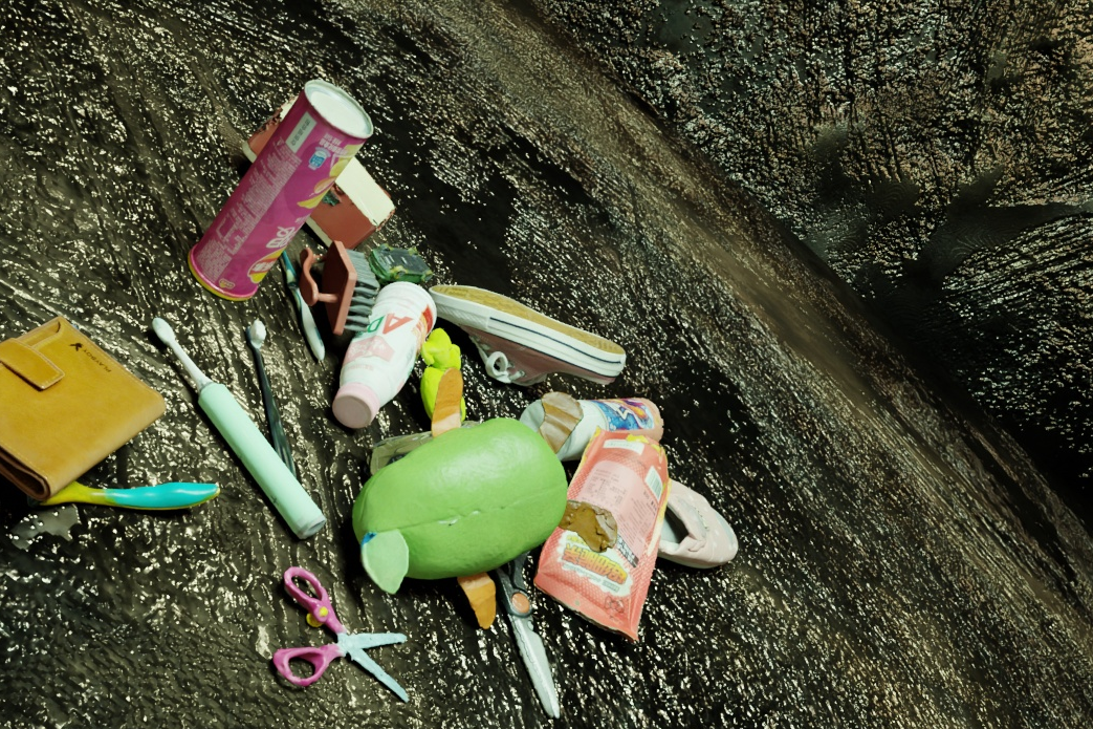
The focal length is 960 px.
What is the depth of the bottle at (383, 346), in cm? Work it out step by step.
Opposite edges: (417, 284), (346, 426)
Real size across the view ≈ 15.6 cm
Apparent size = sqrt((417 - 346)^2 + (426 - 284)^2) = 159 px
Depth = focal length * real size / apparent size = 960 * 15.6 / 159 = 94.2 cm
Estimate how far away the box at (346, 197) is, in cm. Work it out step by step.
Opposite edges: (267, 120), (370, 235)
Real size across the view ≈ 17.2 cm
Apparent size = sqrt((370 - 267)^2 + (235 - 120)^2) = 154 px
Depth = focal length * real size / apparent size = 960 * 17.2 / 154 = 107.2 cm
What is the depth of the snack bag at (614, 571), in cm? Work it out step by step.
Opposite edges: (628, 432), (584, 617)
Real size across the view ≈ 19.2 cm
Apparent size = sqrt((628 - 584)^2 + (617 - 432)^2) = 190 px
Depth = focal length * real size / apparent size = 960 * 19.2 / 190 = 97.0 cm
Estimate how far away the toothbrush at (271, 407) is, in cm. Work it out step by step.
Opposite edges: (255, 319), (292, 474)
Real size across the view ≈ 13.8 cm
Apparent size = sqrt((292 - 255)^2 + (474 - 319)^2) = 159 px
Depth = focal length * real size / apparent size = 960 * 13.8 / 159 = 83.3 cm
